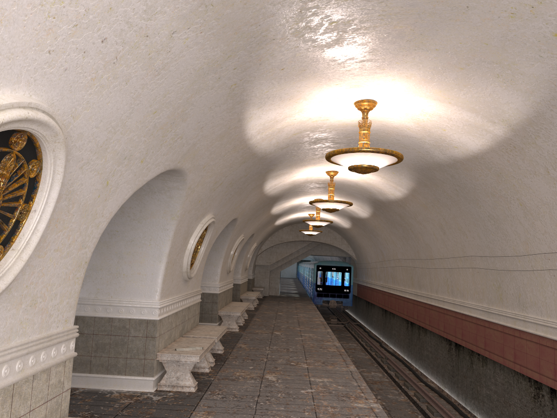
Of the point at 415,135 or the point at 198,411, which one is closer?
the point at 198,411

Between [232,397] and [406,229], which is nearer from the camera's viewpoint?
[232,397]

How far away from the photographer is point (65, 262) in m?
3.74

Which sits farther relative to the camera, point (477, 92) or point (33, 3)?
point (477, 92)

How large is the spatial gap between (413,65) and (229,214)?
5900 mm

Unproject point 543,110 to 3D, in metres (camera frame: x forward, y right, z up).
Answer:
(4.95, 2.72, 1.01)

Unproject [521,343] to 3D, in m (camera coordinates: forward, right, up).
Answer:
(7.73, 3.89, -2.16)

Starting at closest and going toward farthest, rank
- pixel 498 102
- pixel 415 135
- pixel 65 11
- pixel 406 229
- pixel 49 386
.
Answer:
1. pixel 65 11
2. pixel 49 386
3. pixel 498 102
4. pixel 415 135
5. pixel 406 229

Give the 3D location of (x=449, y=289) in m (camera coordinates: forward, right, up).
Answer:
(11.21, 3.96, -1.88)

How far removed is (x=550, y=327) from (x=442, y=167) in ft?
9.48

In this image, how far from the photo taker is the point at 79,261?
3983 mm

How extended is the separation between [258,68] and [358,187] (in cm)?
843

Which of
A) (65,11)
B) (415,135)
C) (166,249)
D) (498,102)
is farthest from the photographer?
(415,135)

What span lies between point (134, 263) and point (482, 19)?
5239mm

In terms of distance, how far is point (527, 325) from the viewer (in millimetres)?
7518

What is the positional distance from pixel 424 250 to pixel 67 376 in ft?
33.4

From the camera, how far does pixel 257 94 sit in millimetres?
5177

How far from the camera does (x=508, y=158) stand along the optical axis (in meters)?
6.27

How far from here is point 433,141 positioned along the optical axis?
7256mm

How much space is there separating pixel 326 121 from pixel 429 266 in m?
6.88

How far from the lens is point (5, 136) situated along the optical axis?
2.87 m

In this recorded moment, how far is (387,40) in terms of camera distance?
4.60 metres

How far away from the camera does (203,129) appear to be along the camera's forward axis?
16.8 ft
